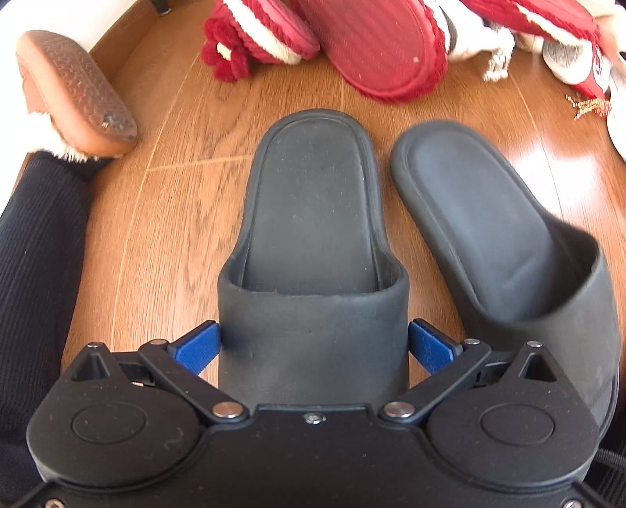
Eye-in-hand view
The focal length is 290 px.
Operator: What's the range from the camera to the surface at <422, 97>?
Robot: 24.0 centimetres
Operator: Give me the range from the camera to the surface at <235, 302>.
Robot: 11.9 centimetres
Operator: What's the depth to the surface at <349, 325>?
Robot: 11.1 centimetres
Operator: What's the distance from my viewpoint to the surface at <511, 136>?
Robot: 21.7 centimetres
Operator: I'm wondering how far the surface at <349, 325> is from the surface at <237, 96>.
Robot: 26.9 centimetres
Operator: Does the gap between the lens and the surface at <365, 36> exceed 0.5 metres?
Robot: No
